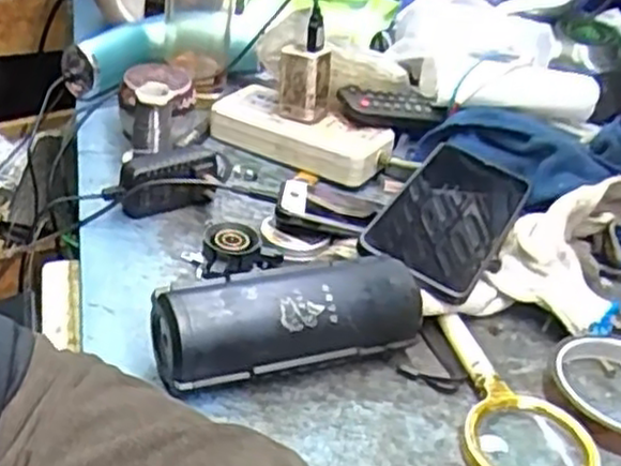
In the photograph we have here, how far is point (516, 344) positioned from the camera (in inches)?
20.58

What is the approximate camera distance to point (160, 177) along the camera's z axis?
557mm

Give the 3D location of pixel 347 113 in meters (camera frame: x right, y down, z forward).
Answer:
(0.031, -0.101, 0.673)

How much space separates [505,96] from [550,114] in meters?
0.048

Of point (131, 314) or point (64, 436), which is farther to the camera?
point (131, 314)

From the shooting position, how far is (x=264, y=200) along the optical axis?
591 mm

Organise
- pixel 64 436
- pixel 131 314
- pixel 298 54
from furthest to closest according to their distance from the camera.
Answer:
pixel 298 54 → pixel 131 314 → pixel 64 436

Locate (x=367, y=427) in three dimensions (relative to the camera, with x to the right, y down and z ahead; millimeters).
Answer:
(31, 106, 430)

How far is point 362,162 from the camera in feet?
2.087

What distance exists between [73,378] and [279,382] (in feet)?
0.534

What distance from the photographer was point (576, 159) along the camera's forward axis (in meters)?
0.606

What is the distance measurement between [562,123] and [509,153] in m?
0.077

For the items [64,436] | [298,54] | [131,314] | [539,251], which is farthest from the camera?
[298,54]

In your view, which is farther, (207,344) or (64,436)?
(207,344)

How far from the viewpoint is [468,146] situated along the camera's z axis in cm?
63.0

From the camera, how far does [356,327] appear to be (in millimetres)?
451

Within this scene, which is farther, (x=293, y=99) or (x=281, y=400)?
(x=293, y=99)

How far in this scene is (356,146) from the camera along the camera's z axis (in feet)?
2.155

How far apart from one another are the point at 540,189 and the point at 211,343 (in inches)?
12.26

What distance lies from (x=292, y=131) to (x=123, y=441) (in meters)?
0.414

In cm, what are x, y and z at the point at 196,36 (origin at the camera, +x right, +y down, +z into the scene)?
(-11.2, -19.3, 77.8)

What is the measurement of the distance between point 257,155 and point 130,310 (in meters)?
0.234

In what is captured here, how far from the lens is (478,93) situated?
654 mm
